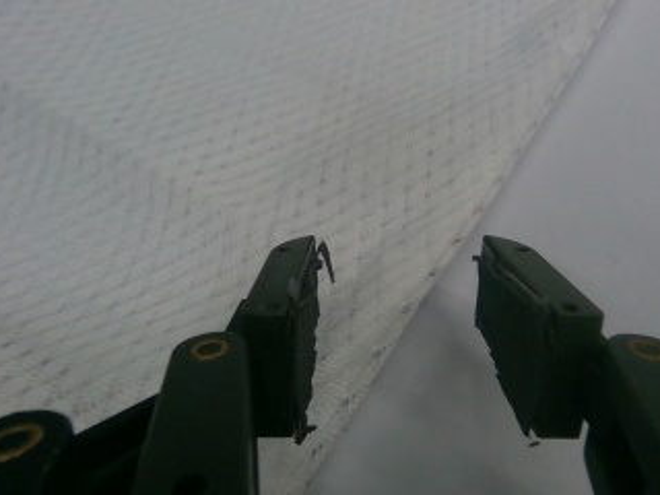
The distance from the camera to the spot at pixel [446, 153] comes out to 14 centimetres.
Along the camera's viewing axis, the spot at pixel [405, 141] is 15 centimetres out.
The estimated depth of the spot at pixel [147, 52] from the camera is 17 centimetres.
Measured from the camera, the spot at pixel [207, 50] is 17 centimetres away.
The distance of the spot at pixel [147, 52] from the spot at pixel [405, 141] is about 10 centimetres.
